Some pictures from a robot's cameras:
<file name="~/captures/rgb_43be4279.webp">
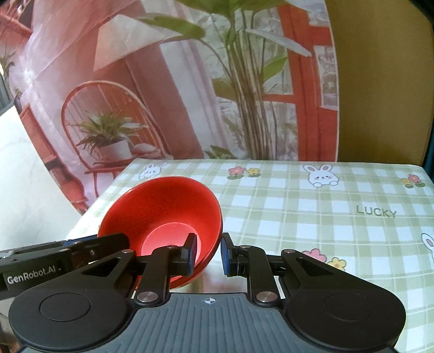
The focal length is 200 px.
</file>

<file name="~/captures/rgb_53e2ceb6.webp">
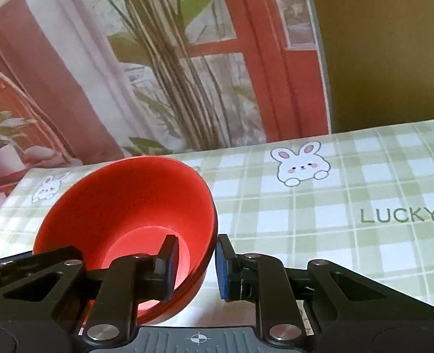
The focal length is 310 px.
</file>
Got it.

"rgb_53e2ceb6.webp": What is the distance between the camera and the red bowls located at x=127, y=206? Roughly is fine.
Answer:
That's 8 inches.
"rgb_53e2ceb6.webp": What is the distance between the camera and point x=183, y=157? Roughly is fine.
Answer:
21 inches.
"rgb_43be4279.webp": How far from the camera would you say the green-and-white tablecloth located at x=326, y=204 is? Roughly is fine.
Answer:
I'd say 14 inches.
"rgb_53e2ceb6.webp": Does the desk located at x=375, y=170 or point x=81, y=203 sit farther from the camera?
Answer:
The desk located at x=375, y=170 is the more distant one.
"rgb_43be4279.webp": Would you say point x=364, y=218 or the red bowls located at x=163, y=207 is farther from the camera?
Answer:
The farther one is point x=364, y=218.
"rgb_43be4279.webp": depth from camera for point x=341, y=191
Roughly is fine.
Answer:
Roughly 14 inches.
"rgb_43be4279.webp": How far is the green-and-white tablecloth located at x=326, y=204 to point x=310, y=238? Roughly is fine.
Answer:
Around 4 inches, point to point.
